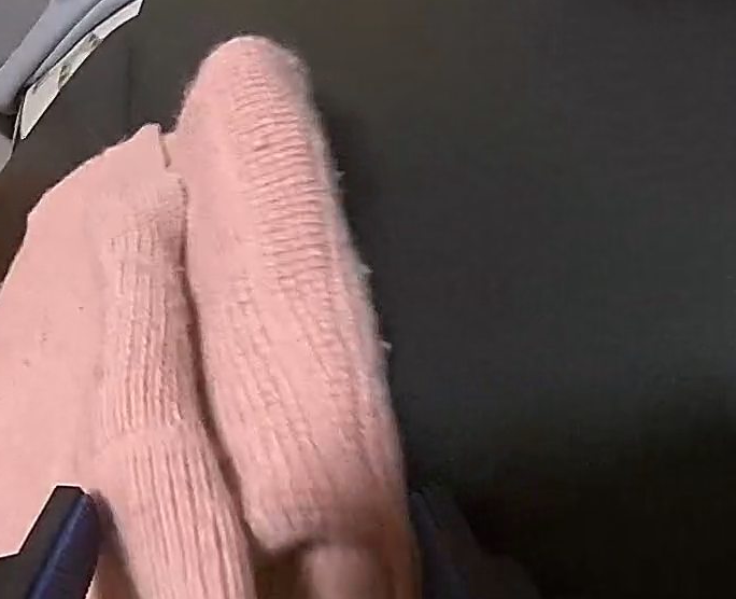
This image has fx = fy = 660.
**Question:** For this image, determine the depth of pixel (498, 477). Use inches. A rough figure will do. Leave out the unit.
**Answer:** 5

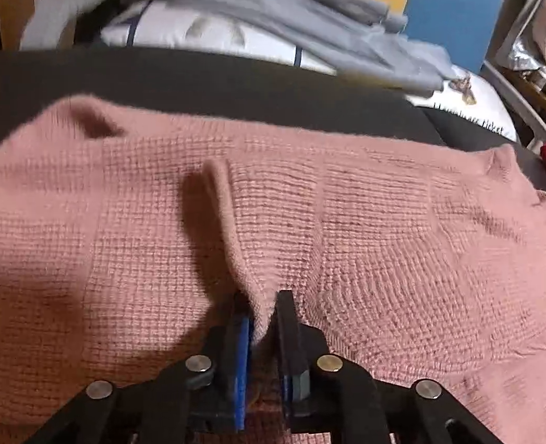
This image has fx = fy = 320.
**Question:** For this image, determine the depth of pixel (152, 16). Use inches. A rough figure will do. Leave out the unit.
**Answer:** 19

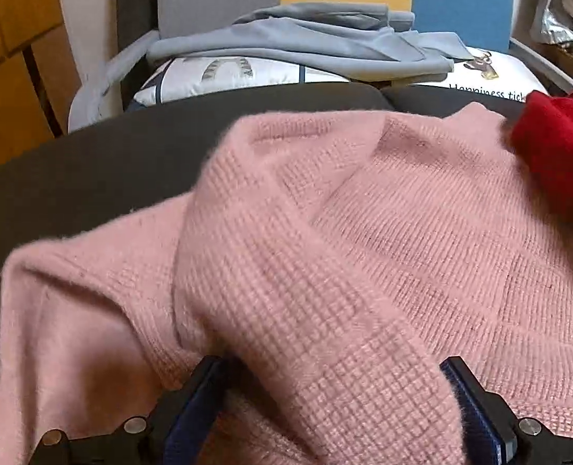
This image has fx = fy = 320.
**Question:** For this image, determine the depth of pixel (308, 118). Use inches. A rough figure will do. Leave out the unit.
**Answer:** 7

